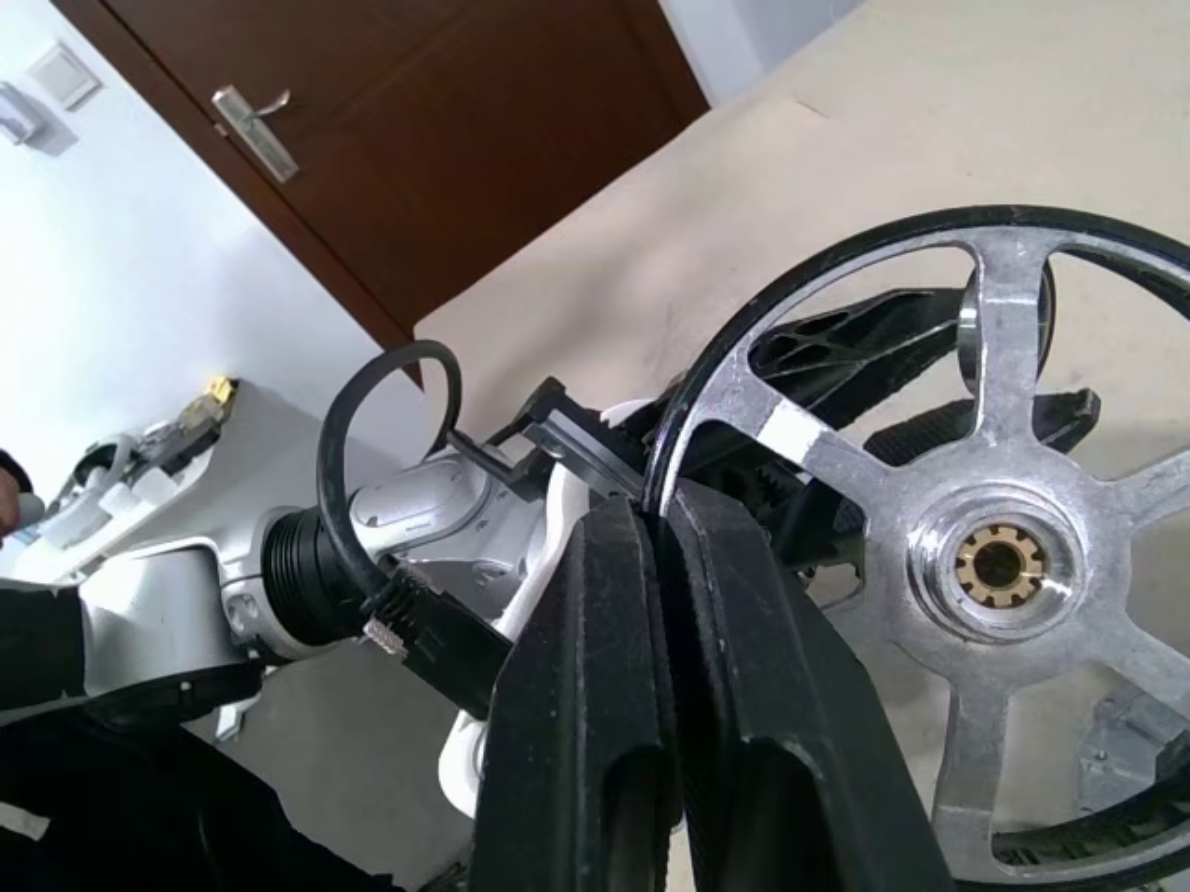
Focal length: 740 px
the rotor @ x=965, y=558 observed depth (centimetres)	10
